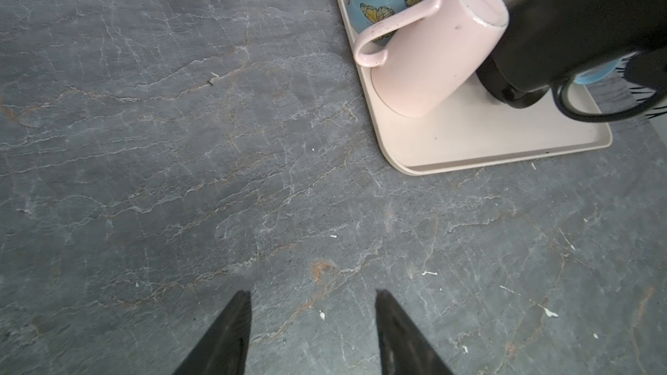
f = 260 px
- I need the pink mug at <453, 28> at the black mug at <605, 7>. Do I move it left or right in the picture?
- Right
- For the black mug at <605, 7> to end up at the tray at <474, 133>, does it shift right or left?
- Left
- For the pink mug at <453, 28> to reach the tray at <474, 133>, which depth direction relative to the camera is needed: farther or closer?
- Farther
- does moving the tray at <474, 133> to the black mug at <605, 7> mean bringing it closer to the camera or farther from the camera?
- Closer
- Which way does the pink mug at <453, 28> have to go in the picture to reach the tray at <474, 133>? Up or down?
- Down
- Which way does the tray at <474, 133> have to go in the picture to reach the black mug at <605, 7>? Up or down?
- Up
